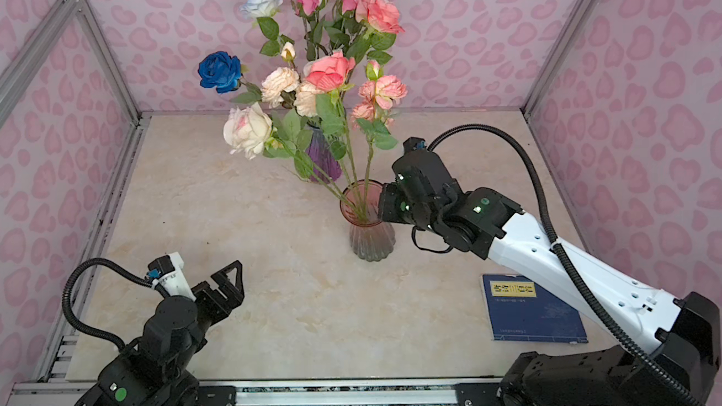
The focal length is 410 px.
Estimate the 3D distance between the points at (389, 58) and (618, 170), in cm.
59.0
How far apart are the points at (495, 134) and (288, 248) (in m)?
0.52
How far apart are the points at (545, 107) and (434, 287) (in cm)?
66.2
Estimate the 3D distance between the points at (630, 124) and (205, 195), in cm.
99.0
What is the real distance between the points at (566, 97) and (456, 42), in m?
0.33
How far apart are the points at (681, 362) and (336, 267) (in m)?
0.62
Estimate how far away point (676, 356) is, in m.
0.39
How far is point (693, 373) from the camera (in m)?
0.38
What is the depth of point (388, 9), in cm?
75.0
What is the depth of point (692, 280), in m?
0.75
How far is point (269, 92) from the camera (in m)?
0.69
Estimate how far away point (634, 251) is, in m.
0.89
